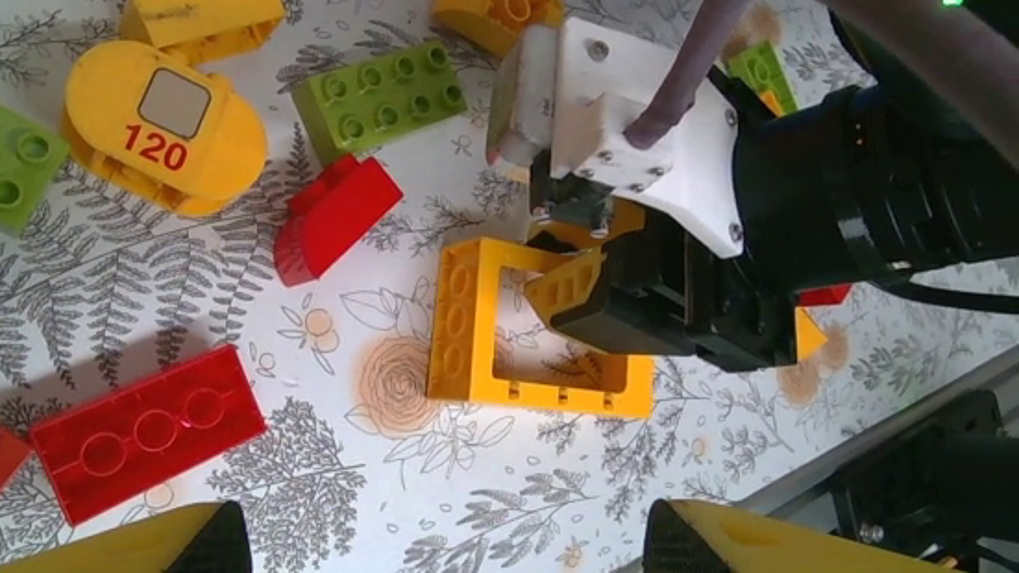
[request] Suppose a light puff of air blows the red studded plastic brick at pixel column 108, row 450 slightly toward the camera's right. Do the red studded plastic brick at pixel column 108, row 450 and the lime green lego at pixel column 356, row 108 end up further apart or closer together?
[reply] closer together
[request] If you edit the photo so the lime green lego at pixel column 356, row 108 and the red studded plastic brick at pixel column 108, row 450 trade places, would the red studded plastic brick at pixel column 108, row 450 then be on the right or left of the lime green lego at pixel column 356, row 108?
[reply] right
[request] Cropping slivers off the image's lower edge, which object is lost sooner, the red studded plastic brick at pixel column 108, row 450 or the lime green lego at pixel column 356, row 108?
[reply] the red studded plastic brick
